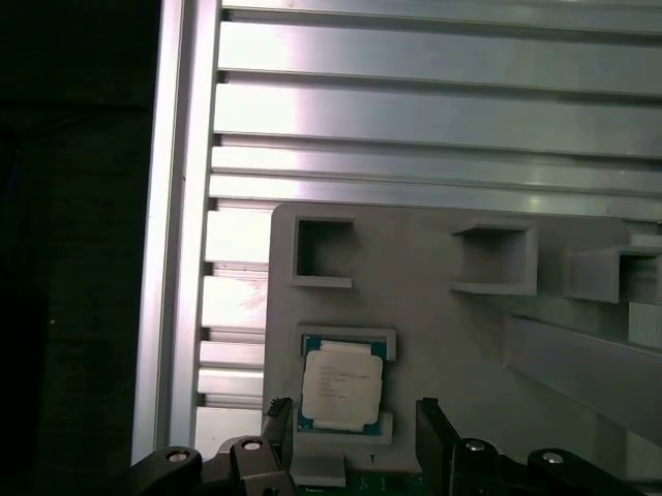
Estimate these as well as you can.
Let me check the distance from the slatted table located at 414,113 to the cpu located at 338,384. In inches, please. Tell me briefly.
Answer:
My estimate is 6.7 inches.
Which has the larger depth value, the spot at 94,295 or the grey holder located at 444,351? Tell me briefly.
Answer:
The spot at 94,295 is the more distant one.
depth check: the spot at 85,350 beyond the cpu located at 338,384?
Answer:
Yes.
camera to the spot at 344,311 distance pls
In inches, please. Tell me briefly.
Answer:
I'd estimate 9.6 inches.
Depth of the slatted table located at 414,113 from the viewer? In inches, please. Tell me briefly.
Answer:
Roughly 10.0 inches from the viewpoint.
How far is the spot at 309,55 from where the picture was taken? In inches, please. Tell me briefly.
Answer:
10.0 inches from the camera.
Quick one: depth of the spot at 304,249? In inches, please. Tell me briefly.
Answer:
The spot at 304,249 sits about 9.1 inches away.
Please report the distance between the lens and the spot at 367,53. In inches, please. Tell me briefly.
Answer:
Its depth is about 10.0 inches.
